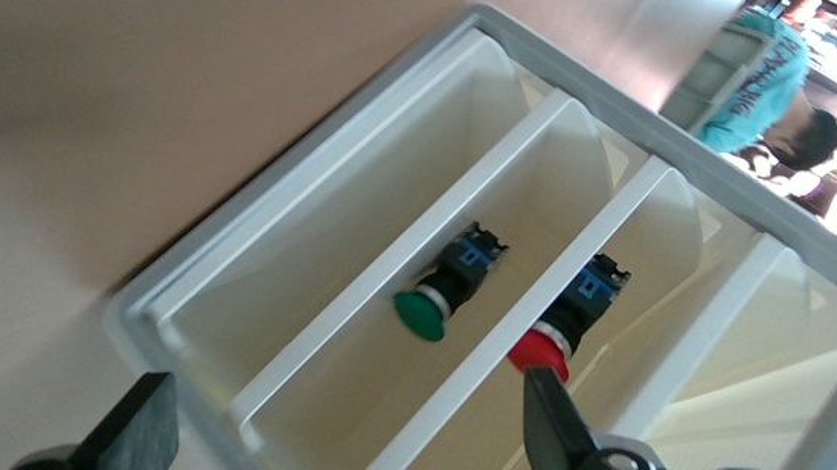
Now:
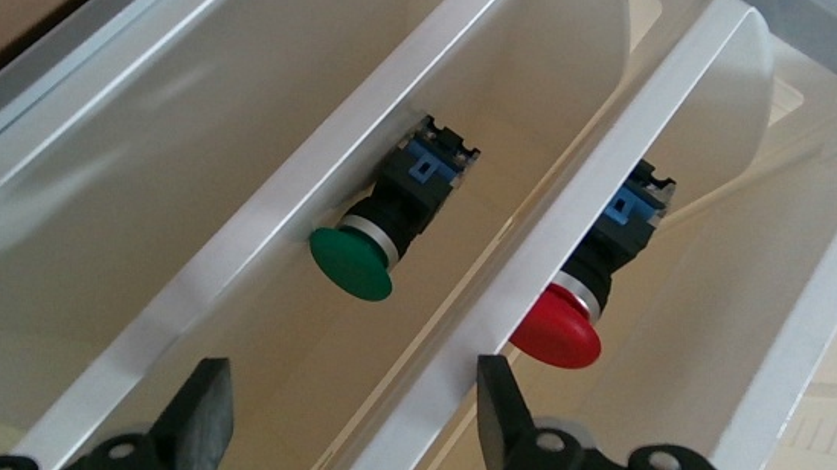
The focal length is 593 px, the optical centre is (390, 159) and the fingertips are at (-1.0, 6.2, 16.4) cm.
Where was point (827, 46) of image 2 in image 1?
[719, 194]
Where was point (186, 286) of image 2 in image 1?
[316, 327]
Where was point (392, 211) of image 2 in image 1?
[448, 283]
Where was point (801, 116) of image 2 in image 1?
[720, 236]
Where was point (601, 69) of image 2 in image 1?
[595, 193]
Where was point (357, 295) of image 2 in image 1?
[422, 337]
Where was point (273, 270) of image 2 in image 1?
[371, 318]
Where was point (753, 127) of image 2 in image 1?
[692, 241]
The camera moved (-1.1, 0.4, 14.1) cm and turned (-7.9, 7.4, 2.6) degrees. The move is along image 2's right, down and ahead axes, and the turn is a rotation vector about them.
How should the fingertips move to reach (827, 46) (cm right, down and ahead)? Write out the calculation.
Same point in image 1: (719, 194)
Lens distortion: small
Corrected for the turn = (719, 194) rotated by (7.9, -7.4, -2.6) degrees = (625, 100)
Shift in x = 625 − 827 = -202 px
Pixels from centre = 625 − 390 = 235 px
Depth = (focal length × move right − pixels from centre × move ahead) / shift = (593 × (-1.1) − 235 × 14.1) / (-202) = (-652.3 − 3313.5) / (-202) = -3965.8 / (-202) = 19.6 cm
Right of the camera ≈ 14.6 cm
Down from the camera ≈ -3.8 cm
From the fingertips = (right, down, depth) − fingertips = (14.6, -3.8, 19.6) − (-1.0, 6.2, 16.4) = (15.6, -10.0, 3.2) cm
Between the fingers? no
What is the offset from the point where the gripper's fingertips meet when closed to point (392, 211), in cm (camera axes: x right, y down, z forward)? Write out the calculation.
Same point in image 1: (448, 283)
Lens distortion: small
Corrected for the turn = (448, 283) rotated by (7.9, -7.4, -2.6) degrees = (374, 198)
Shift in x = 374 − 392 = -18 px
Pixels from centre = 374 − 390 = -16 px
Depth = (focal length × move right − pixels from centre × move ahead) / shift = (593 × (-1.1) − (-16) × 14.1) / (-18) = (-652.3 − (-225.6)) / (-18) = -426.7 / (-18) = 23.7 cm
Right of the camera = (x − centre x) × depth / focal length = (392 − 390) × 23.7 / 593 = 0.1 cm
Down from the camera = (y − centre y) × depth / focal length = (211 − 159) × 23.7 / 593 = 2.1 cm
From the fingertips = (right, down, depth) − fingertips = (0.1, 2.1, 23.7) − (-1.0, 6.2, 16.4) = (1.1, -4.1, 7.3) cm
Between the fingers? no
